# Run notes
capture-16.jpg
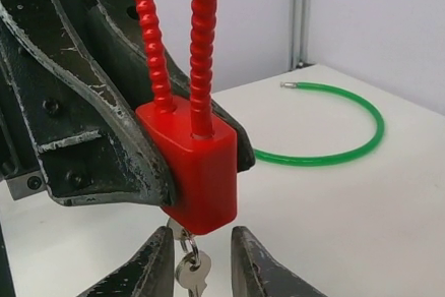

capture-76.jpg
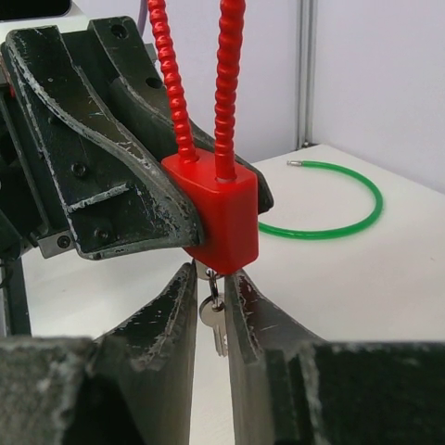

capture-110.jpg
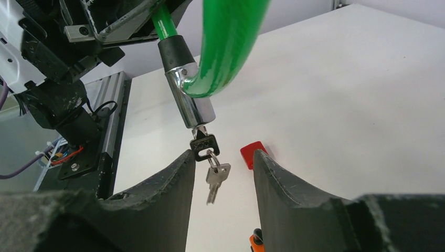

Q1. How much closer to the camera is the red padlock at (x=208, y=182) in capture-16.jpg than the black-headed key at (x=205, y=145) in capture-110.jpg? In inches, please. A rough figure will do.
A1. 1

